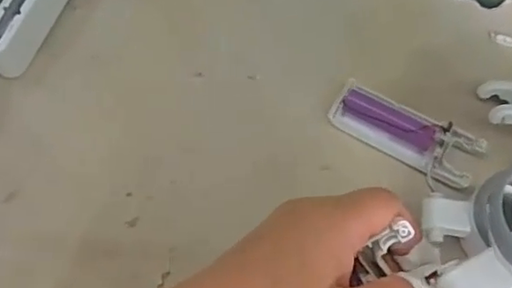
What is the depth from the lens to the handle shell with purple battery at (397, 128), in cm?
39.8
